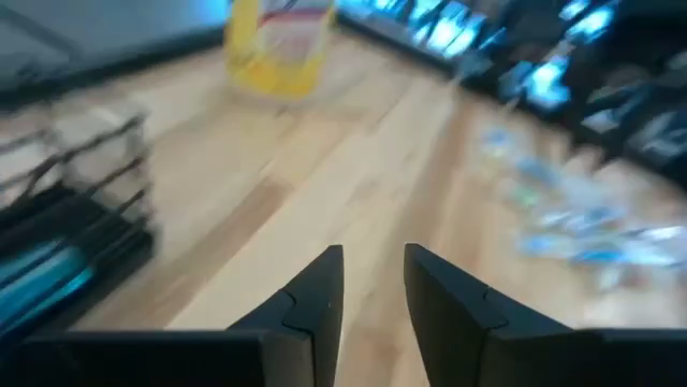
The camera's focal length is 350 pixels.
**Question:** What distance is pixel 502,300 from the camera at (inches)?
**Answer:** 2.7

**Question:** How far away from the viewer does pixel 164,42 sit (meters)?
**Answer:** 0.407

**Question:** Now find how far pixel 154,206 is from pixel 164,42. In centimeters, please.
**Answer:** 25.5

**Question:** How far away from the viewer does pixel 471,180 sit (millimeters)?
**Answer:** 409

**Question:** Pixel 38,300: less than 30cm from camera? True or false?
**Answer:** True.

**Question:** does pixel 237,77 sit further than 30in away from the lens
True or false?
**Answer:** False.

